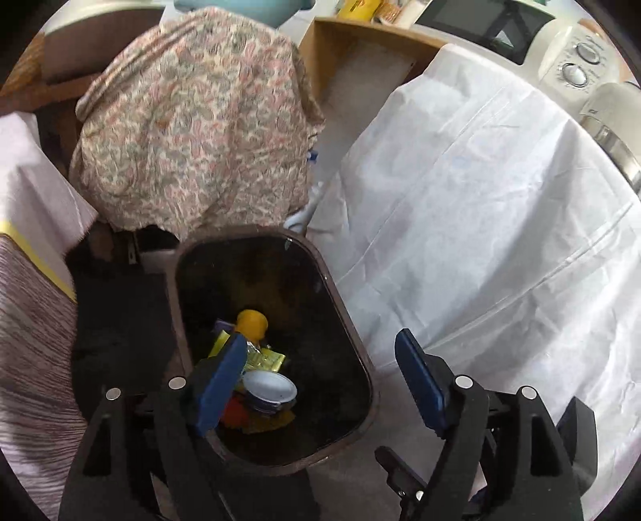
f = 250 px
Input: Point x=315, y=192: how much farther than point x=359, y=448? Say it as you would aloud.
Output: thirty-two centimetres
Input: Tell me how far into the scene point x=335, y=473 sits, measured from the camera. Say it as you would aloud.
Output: forty-two centimetres
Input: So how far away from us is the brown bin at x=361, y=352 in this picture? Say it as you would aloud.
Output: twenty-nine centimetres
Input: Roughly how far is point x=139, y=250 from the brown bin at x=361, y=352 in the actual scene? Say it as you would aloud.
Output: seventy-three centimetres
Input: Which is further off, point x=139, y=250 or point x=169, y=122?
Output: point x=139, y=250
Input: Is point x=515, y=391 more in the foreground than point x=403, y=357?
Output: nope
